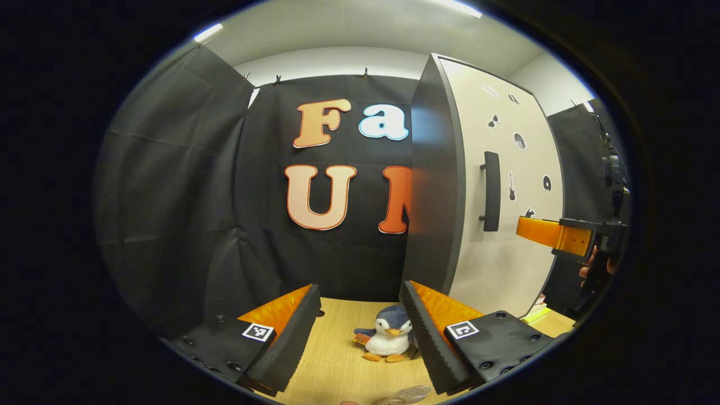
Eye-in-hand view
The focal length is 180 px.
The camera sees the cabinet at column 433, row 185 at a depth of 404 mm.
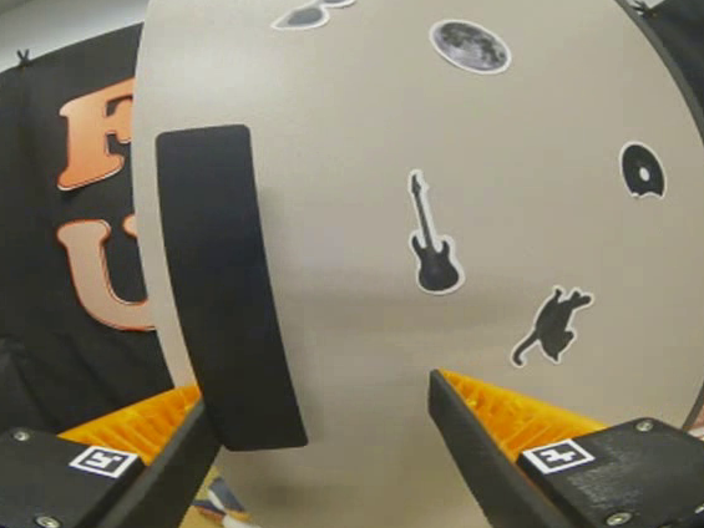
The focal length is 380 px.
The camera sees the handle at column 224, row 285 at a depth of 110 mm.
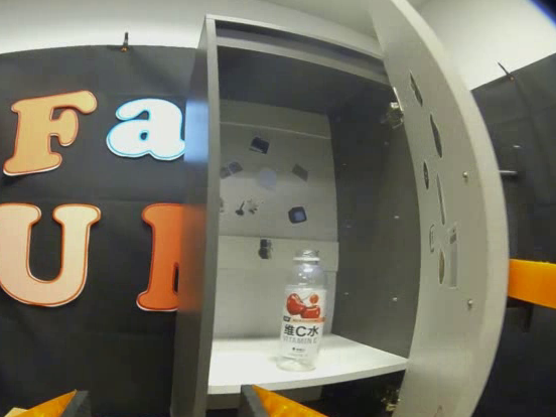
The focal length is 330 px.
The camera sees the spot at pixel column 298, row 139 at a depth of 818 mm.
